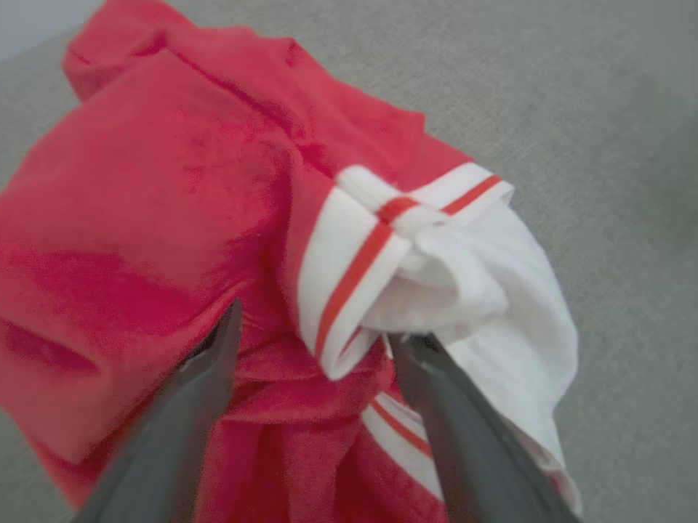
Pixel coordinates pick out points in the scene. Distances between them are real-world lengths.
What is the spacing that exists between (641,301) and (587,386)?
0.189 ft

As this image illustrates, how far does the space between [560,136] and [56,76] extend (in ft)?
0.966

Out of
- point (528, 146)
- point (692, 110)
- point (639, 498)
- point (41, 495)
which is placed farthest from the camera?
point (692, 110)

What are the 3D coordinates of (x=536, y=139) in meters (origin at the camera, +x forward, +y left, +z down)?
(0.206, -0.105, -0.068)

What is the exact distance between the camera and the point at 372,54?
0.211 meters

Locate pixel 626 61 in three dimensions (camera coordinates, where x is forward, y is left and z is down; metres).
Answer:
(0.249, -0.191, -0.138)

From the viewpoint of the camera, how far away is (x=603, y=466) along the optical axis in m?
0.162

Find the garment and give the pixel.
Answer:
[142, 217]

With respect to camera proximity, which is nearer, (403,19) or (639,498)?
(639,498)

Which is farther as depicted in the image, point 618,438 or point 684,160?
point 684,160

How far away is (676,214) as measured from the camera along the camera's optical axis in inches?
8.36

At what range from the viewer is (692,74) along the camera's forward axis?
0.260 meters

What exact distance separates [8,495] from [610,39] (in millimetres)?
416

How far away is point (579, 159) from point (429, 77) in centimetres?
9.6

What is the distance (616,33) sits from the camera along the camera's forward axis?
0.850 feet

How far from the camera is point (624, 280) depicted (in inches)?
7.51

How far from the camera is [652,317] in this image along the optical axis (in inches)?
7.41

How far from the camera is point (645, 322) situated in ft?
0.611
